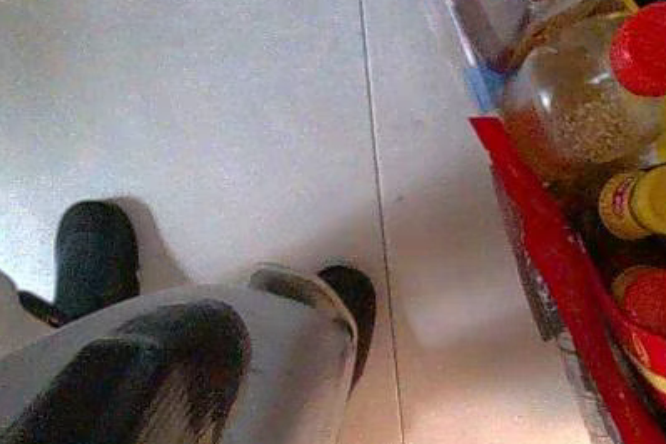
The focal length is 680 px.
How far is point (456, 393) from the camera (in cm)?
66.5
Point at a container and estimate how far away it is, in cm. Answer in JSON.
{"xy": [660, 199], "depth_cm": 31.1}
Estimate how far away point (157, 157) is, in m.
0.633
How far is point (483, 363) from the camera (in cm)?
66.0
